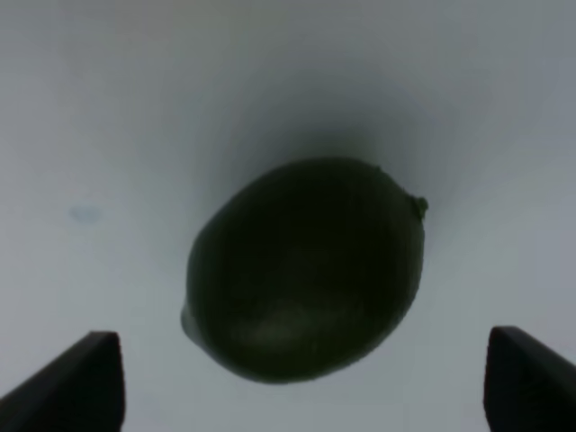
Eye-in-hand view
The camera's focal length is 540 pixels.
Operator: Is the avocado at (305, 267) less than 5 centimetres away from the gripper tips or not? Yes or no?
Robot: yes
